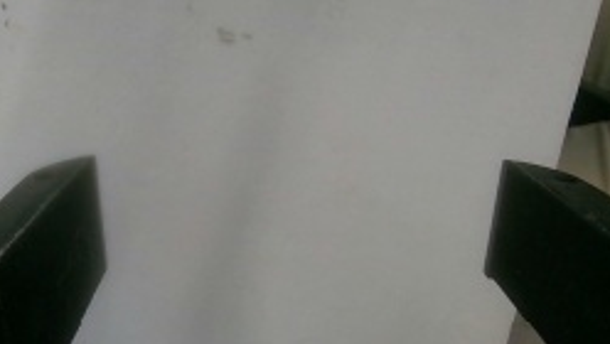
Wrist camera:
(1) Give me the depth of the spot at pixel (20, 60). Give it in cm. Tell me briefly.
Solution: That's 23.0 centimeters.
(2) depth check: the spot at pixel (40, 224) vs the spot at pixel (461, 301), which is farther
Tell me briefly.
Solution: Looks like the spot at pixel (461, 301).
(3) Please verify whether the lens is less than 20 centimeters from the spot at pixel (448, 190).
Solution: No
